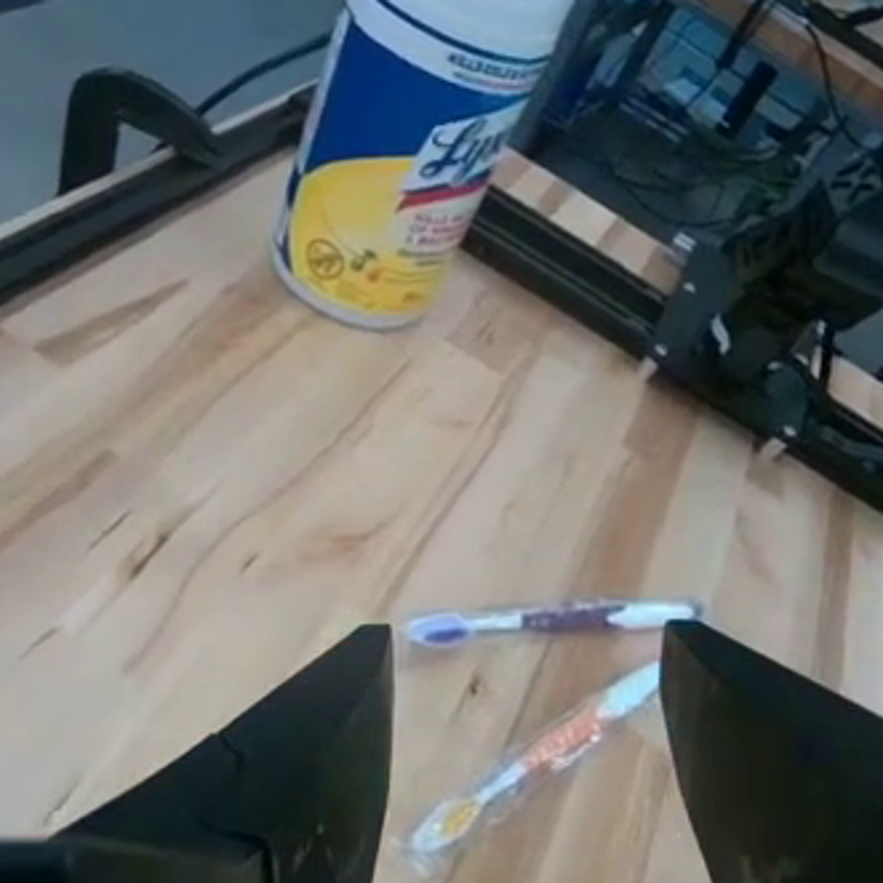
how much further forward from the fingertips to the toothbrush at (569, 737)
23.5 centimeters
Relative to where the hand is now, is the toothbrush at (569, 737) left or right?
Right
